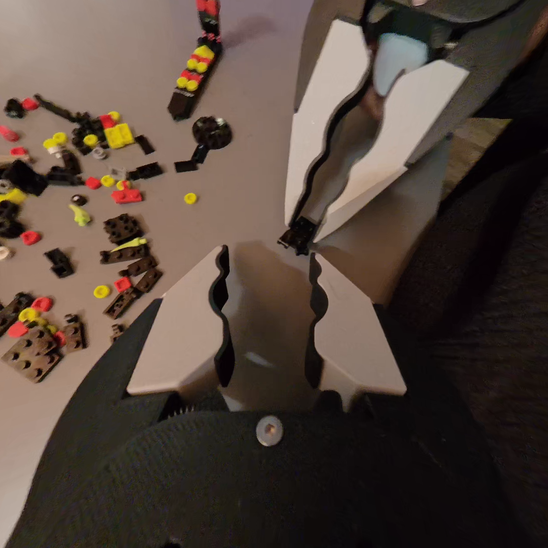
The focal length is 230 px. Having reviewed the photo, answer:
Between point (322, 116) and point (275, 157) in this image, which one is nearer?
point (322, 116)

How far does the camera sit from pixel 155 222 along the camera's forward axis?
0.535ft

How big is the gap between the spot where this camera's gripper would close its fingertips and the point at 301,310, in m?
0.04

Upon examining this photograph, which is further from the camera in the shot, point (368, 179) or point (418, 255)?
point (418, 255)

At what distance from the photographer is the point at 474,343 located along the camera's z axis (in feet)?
0.36

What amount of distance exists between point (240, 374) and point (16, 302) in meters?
0.14

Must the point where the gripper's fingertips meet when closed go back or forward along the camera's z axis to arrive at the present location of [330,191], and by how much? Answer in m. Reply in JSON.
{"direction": "forward", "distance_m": 0.040}

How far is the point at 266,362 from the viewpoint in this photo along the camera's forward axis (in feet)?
0.48

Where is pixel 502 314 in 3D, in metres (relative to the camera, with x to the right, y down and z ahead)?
(0.108, 0.019, 0.108)

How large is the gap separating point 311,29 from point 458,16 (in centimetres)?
6.2

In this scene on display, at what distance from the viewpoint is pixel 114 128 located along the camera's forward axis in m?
0.17

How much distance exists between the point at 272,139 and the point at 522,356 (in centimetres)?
21.3

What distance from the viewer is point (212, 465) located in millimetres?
45

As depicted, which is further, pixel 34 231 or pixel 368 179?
pixel 34 231

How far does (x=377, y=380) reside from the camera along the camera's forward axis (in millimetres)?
64

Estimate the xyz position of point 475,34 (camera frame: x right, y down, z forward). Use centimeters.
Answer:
(8.3, -9.8, 9.5)

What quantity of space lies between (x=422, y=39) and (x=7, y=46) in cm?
30.7

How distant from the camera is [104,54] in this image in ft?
0.66

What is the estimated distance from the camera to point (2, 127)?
159 millimetres

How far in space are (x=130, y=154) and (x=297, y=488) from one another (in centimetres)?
21.9

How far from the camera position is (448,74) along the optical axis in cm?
10.1

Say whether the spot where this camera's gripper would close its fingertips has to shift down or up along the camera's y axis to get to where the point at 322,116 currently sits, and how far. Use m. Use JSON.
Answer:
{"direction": "up", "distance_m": 0.070}

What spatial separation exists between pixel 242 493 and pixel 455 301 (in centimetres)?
14.1

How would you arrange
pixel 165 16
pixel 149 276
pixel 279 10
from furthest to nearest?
pixel 279 10, pixel 165 16, pixel 149 276

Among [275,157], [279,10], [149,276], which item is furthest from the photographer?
[279,10]

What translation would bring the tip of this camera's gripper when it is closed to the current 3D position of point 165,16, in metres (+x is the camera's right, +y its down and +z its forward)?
(-0.106, -0.237, 0.071)

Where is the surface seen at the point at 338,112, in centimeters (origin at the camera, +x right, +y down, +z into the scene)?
(3.5, -8.7, 12.4)
